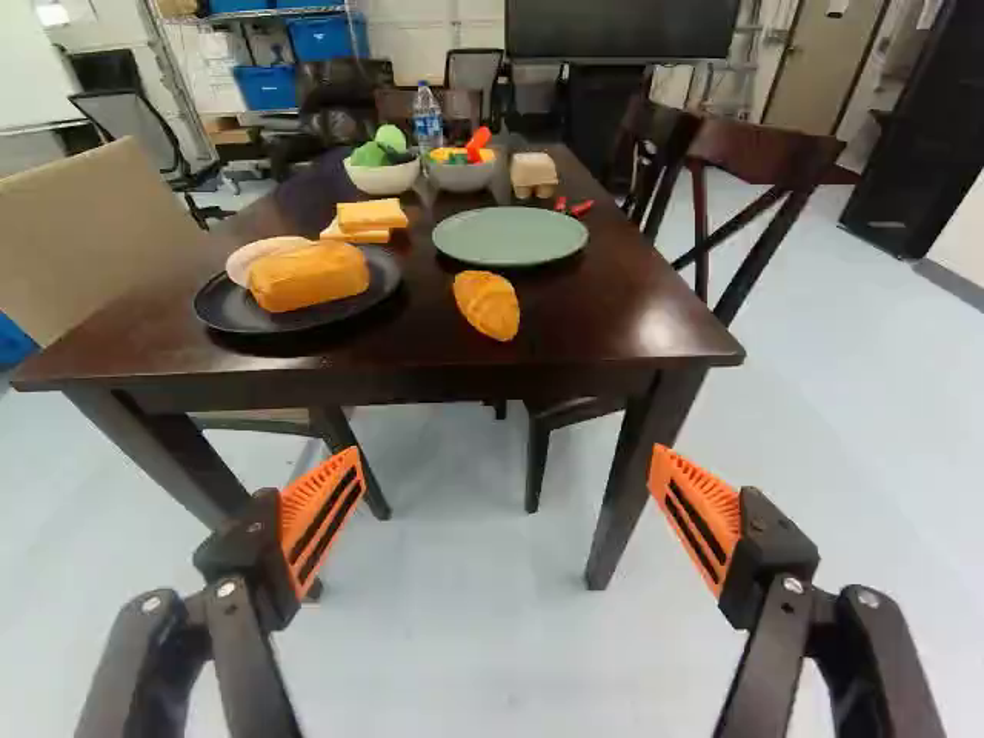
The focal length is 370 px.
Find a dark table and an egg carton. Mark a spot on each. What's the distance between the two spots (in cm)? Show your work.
Dark table: pixel (414, 366), depth: about 38.1 cm
Egg carton: pixel (534, 171), depth: about 77.7 cm
Offset across the image: about 46.2 cm
Depth offset = 77.7 - 38.1 = 39.6 cm
Distance = sqrt(offset across the image^2 + depth offset^2) = sqrt(46.2^2 + 39.6^2) = 60.8 cm
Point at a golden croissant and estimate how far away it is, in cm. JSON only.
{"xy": [486, 303], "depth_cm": 40.5}
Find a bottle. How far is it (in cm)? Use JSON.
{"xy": [426, 117], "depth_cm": 82.2}
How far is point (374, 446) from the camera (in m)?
1.203
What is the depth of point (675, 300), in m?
0.478
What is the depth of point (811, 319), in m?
1.799
